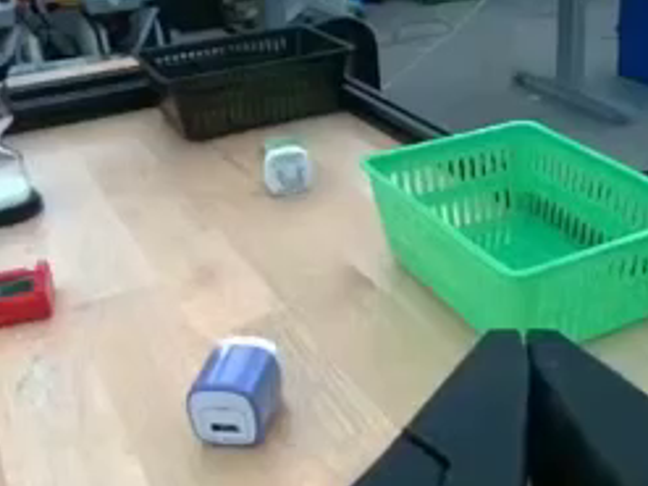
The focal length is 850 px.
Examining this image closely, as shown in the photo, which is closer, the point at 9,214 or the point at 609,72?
the point at 9,214

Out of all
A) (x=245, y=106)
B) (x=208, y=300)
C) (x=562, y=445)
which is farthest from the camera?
(x=245, y=106)

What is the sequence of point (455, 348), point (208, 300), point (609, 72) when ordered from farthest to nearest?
point (609, 72) → point (208, 300) → point (455, 348)

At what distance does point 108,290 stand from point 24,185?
138mm

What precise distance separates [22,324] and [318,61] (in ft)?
1.064

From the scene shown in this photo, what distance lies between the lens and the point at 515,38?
3.935m

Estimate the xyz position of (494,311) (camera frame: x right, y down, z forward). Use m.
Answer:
(0.075, 0.030, 0.364)

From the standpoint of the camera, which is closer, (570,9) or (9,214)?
(9,214)

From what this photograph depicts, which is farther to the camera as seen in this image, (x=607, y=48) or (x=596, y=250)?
(x=607, y=48)

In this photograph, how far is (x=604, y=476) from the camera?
0.221 feet

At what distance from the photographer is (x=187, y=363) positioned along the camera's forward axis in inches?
15.85

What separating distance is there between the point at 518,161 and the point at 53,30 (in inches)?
79.68

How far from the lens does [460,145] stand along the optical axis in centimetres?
46.9

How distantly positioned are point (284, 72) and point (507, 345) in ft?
1.927

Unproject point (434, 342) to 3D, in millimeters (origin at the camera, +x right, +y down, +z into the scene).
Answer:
(53, 47, 396)

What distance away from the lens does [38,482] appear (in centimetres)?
34.1

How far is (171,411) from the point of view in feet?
1.219

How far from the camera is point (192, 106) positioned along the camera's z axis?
0.644m

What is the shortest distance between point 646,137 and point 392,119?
241.6 centimetres

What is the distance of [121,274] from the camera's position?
48.6cm

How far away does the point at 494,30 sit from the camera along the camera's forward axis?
13.502 ft

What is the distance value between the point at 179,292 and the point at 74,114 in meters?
0.331

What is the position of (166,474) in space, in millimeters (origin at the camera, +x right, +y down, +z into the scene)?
(-58, 88, 336)
